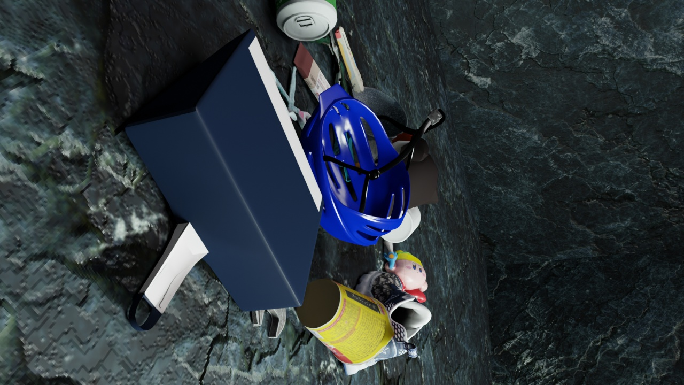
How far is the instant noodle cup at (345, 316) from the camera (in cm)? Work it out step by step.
Edge pixels: (310, 283), (381, 351)
Physical size: about 13.3 cm
Size in pixels = sqrt((381 - 310)^2 + (351 - 283)^2) = 98 px
Focal length: about 490 px
Depth = focal length * physical size / size in pixels = 490 * 13.3 / 98 = 66.5 cm
